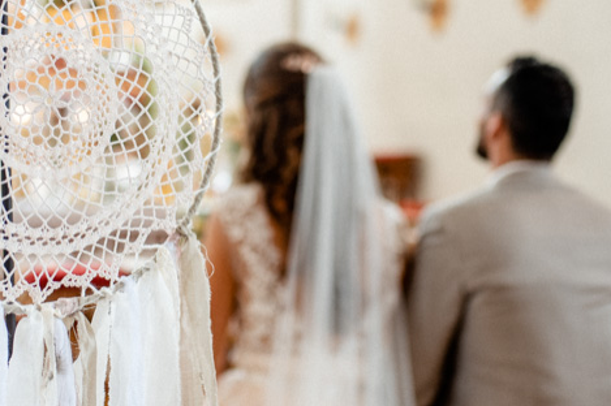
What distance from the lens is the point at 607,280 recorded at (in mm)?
1743

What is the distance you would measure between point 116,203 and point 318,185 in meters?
0.89

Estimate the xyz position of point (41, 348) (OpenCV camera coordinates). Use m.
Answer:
(-0.27, 0.15, 0.77)

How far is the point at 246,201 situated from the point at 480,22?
480cm

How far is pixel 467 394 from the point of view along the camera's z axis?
5.66 ft

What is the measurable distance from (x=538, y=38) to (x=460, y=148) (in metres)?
1.08

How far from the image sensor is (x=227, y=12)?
27.1 feet

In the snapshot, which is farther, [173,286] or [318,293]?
[318,293]

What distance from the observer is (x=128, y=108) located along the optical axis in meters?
0.88

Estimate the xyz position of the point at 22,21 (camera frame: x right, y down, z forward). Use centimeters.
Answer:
(-30, -19, 79)

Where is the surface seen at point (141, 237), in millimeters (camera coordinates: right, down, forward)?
(-177, 37, 821)

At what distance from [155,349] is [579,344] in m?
1.16

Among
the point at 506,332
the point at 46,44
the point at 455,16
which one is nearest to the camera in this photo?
the point at 46,44

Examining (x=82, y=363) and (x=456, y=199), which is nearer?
(x=82, y=363)

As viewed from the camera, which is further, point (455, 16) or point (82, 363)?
point (455, 16)

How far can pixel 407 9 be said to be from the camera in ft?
22.6

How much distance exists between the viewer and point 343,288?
5.60 ft

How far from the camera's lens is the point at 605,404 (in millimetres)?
1723

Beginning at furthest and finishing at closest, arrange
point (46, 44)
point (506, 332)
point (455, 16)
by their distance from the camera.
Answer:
point (455, 16), point (506, 332), point (46, 44)

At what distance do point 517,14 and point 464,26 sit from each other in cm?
56

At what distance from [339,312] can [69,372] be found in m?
0.98

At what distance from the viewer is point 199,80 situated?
827 mm

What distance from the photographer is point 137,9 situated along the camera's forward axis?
0.80 meters
